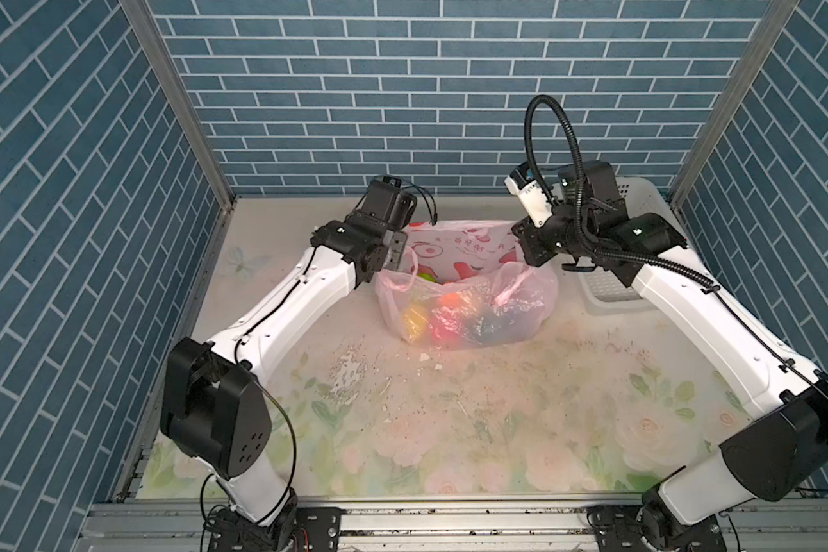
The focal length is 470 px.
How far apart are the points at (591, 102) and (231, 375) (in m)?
0.93
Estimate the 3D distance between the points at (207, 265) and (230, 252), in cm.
8.8
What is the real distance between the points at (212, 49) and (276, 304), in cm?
70.3
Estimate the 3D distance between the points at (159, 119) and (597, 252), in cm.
92.3
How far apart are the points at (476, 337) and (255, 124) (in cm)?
70.9
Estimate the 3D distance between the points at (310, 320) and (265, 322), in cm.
6.2
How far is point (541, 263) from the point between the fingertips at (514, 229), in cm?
10.9
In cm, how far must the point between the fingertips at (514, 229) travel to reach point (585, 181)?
22.7
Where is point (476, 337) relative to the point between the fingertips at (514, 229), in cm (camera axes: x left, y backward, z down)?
5.3, -11.8, 20.7
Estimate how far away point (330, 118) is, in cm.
109.8
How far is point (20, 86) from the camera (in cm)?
64.4
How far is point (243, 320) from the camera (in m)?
0.49
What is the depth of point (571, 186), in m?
0.60
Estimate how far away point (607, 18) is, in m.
0.92
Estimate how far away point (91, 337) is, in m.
0.78
